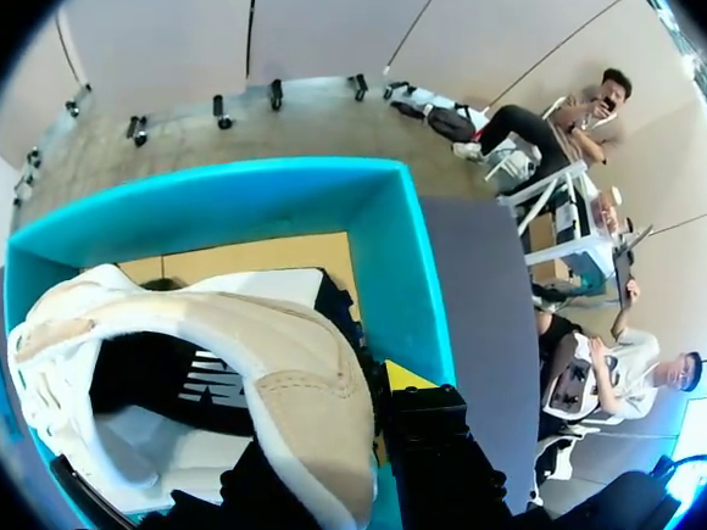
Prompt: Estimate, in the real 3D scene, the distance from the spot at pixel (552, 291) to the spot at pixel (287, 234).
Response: About 143.6 centimetres

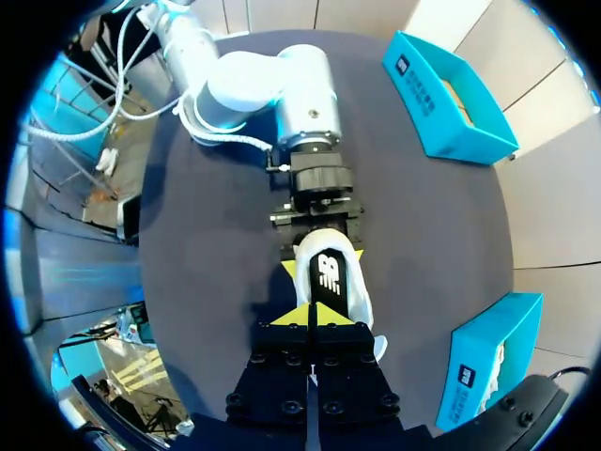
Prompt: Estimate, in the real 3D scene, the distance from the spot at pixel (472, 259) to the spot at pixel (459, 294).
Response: About 9.2 centimetres

